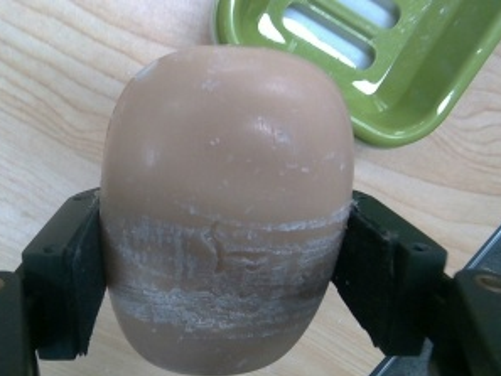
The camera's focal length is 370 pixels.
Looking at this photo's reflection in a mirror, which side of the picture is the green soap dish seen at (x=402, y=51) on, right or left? left
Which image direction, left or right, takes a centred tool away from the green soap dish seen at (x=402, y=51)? left
